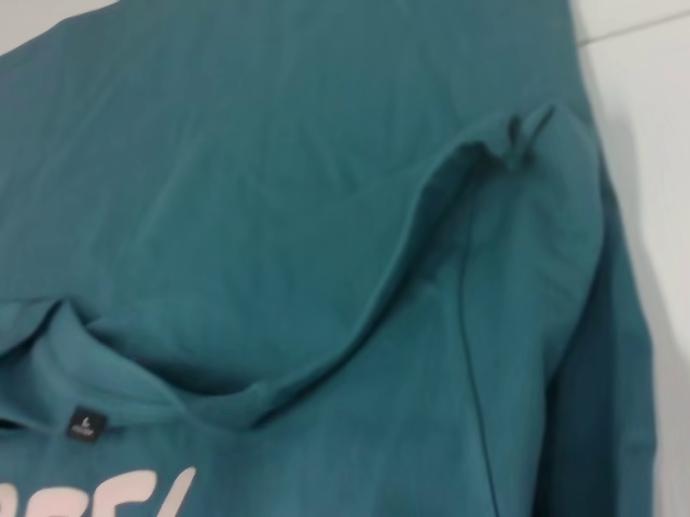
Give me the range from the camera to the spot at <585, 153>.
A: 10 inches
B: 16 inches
A

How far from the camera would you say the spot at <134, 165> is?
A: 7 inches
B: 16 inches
B

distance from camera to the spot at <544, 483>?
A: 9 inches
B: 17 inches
A

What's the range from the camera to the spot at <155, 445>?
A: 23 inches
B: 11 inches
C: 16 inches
B

